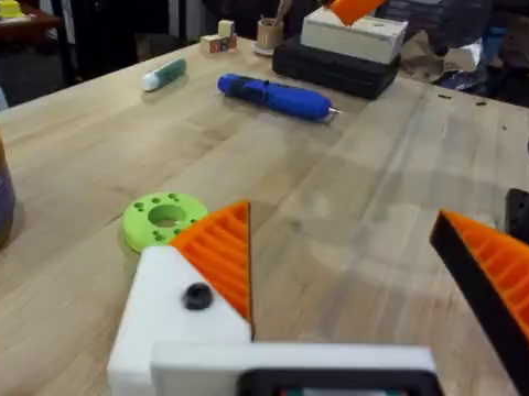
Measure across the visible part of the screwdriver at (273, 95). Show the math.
Real size ≈ 21.8 cm
Opposite edges: (219, 82), (338, 112)
Size in pixels = √((338 - 219)² + (112 - 82)²) = 123 px
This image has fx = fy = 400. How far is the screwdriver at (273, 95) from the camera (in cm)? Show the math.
Depth = focal length · real size / size in pixels = 400 · 21.8 / 123 = 70.9 cm
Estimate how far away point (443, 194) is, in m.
0.534
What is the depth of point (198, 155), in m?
0.554
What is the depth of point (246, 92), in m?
0.700
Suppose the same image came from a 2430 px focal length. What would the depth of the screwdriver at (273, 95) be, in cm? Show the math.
Depth = focal length · real size / size in pixels = 2430 · 21.8 / 123 = 430.7 cm
